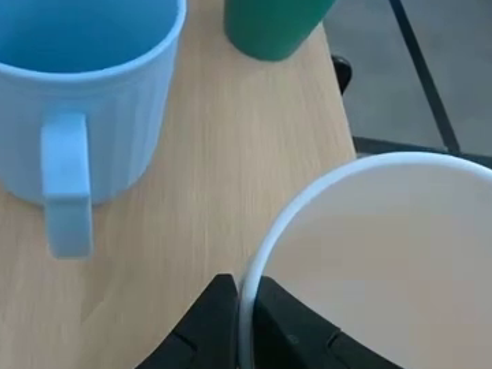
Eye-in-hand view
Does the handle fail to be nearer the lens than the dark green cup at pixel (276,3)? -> no
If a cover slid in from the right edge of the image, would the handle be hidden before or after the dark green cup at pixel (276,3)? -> after
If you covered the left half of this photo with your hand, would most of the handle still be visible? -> no
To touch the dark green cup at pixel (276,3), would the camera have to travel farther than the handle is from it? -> yes
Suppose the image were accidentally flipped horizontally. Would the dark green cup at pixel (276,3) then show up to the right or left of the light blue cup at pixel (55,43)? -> left
